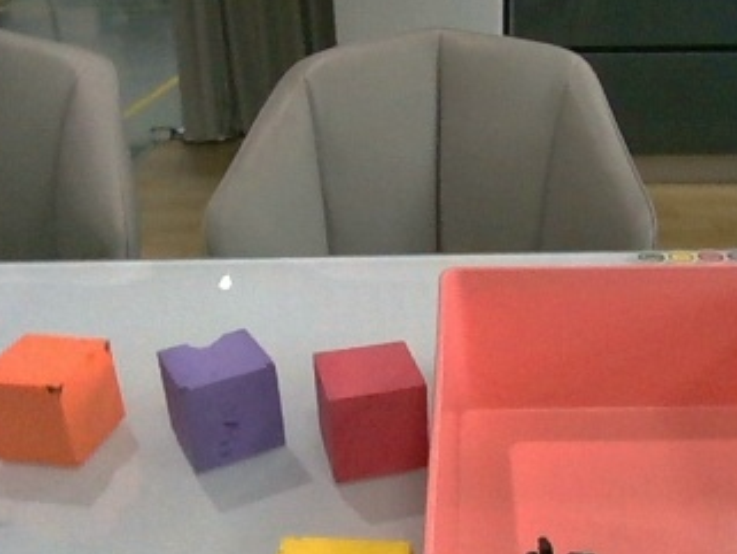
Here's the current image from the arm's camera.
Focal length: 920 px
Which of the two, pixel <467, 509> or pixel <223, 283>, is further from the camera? pixel <223, 283>
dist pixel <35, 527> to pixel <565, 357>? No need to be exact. about 34 cm
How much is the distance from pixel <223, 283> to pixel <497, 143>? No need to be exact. about 37 cm
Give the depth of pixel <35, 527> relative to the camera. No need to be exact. about 54 cm
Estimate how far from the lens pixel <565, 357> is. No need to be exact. about 59 cm
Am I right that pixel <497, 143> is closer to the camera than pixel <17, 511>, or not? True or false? false
